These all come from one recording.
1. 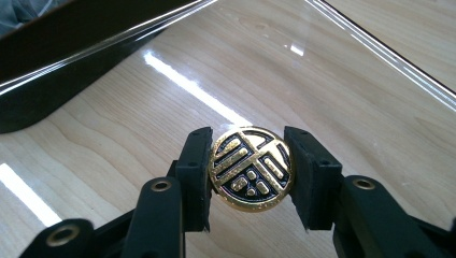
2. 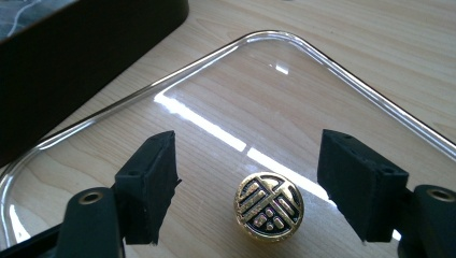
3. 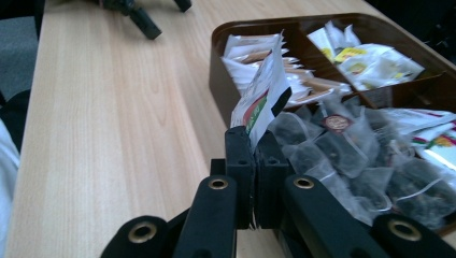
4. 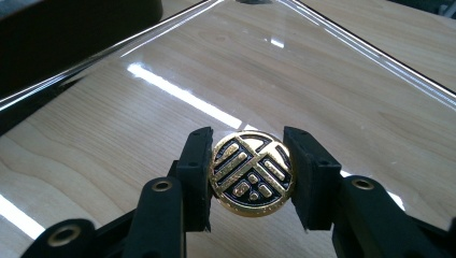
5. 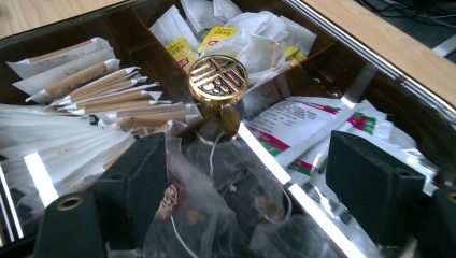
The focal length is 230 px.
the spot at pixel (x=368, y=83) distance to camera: 19 cm
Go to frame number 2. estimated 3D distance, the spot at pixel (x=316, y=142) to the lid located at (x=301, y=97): 4 cm
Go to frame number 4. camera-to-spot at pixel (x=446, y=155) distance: 17 cm
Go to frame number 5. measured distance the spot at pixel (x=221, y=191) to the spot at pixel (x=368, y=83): 15 cm
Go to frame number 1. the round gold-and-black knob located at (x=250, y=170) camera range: 8 cm
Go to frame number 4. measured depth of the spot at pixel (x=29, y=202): 14 cm
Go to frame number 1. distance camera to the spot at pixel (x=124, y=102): 19 cm
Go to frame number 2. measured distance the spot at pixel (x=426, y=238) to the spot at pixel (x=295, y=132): 11 cm
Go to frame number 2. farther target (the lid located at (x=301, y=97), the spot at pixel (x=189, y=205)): the lid located at (x=301, y=97)
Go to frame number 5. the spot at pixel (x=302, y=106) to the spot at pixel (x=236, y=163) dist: 9 cm
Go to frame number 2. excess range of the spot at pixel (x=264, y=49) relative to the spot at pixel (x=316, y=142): 5 cm
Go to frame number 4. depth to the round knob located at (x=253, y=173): 8 cm
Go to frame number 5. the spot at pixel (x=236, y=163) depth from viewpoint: 13 cm
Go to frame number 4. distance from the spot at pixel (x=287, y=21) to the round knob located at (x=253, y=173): 23 cm
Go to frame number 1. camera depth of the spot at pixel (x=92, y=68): 19 cm
